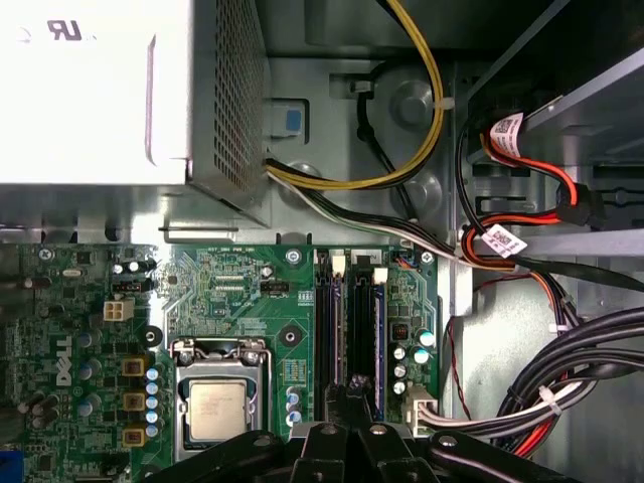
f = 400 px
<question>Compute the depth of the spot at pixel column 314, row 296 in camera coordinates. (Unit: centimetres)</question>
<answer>21.7 centimetres</answer>
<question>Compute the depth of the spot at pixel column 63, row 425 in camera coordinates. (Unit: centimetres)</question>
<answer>21.3 centimetres</answer>
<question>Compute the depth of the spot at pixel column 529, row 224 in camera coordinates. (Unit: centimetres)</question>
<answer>17.1 centimetres</answer>
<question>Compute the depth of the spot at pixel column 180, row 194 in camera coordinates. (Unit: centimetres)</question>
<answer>8.9 centimetres</answer>
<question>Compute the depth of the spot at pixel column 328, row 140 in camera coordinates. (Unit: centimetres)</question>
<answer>23.1 centimetres</answer>
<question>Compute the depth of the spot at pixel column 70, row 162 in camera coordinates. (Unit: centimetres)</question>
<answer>7.5 centimetres</answer>
